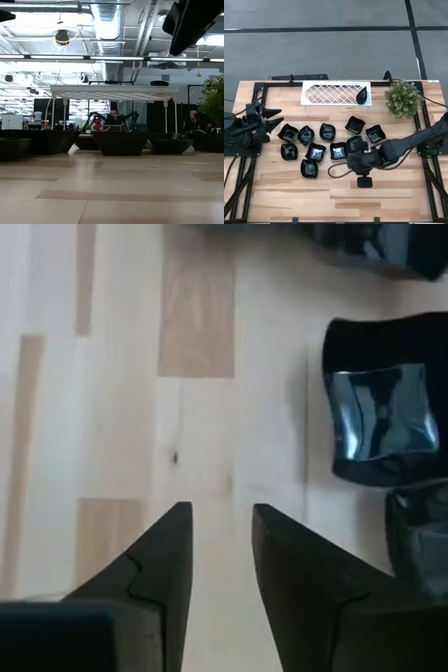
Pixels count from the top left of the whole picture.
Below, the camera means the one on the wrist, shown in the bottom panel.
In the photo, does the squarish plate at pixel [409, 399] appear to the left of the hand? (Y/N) N
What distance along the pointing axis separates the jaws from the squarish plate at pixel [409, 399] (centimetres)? 10.9 cm ahead.
